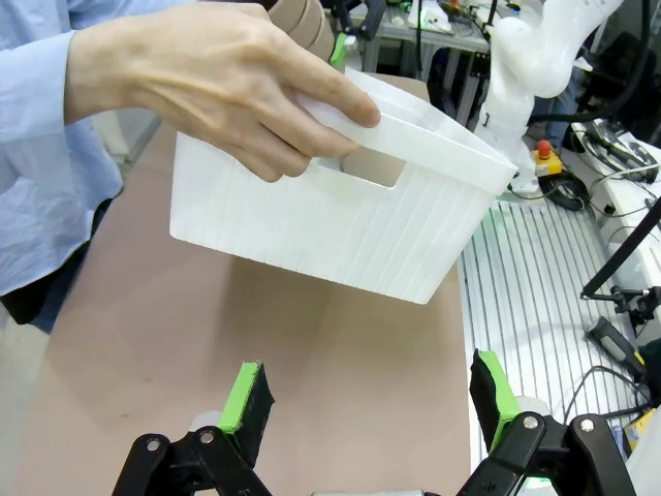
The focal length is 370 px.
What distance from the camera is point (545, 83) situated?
1.928ft

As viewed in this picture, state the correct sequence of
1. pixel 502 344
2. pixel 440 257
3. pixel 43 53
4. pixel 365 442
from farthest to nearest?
pixel 502 344, pixel 365 442, pixel 440 257, pixel 43 53

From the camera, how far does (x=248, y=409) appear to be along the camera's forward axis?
10.6 centimetres

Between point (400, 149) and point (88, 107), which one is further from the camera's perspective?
point (400, 149)

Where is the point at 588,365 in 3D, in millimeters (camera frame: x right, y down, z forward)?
(515, 221, 600)

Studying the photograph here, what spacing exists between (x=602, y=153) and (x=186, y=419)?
1211 mm

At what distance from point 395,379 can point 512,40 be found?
671mm

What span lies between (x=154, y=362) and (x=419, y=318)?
362 mm

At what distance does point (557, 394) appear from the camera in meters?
0.568

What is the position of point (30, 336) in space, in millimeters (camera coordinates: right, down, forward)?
(-1387, 376, 1292)

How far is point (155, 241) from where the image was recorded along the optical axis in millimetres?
553

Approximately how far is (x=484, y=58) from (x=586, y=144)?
105.5 cm

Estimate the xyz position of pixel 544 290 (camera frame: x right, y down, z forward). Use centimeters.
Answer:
(45.7, 7.7, 70.6)

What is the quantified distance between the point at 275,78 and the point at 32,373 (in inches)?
68.50

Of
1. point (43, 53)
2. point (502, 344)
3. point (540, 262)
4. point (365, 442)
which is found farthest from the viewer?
point (540, 262)

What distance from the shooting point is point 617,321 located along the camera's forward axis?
2.169ft

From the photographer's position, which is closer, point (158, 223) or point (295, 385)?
point (295, 385)

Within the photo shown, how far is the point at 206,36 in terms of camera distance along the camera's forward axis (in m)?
0.163

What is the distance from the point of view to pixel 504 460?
7.2 cm

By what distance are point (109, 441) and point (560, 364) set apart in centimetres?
75.6

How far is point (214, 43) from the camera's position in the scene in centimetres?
16.4

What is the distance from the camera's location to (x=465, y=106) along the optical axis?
190.9 cm

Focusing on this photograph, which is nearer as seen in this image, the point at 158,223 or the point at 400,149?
the point at 400,149
